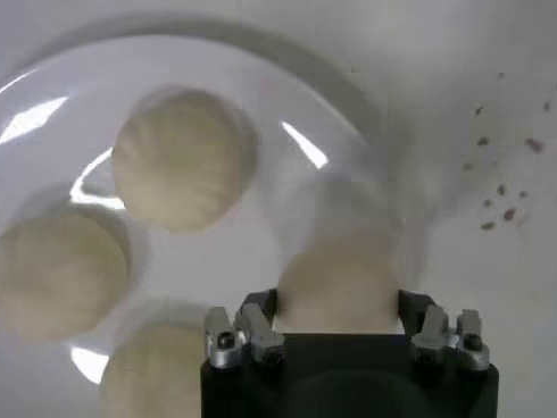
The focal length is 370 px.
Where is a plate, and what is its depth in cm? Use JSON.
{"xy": [33, 141], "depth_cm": 25.1}
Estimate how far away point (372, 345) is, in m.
0.157
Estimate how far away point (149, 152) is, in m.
0.254
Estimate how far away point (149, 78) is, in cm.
24.6
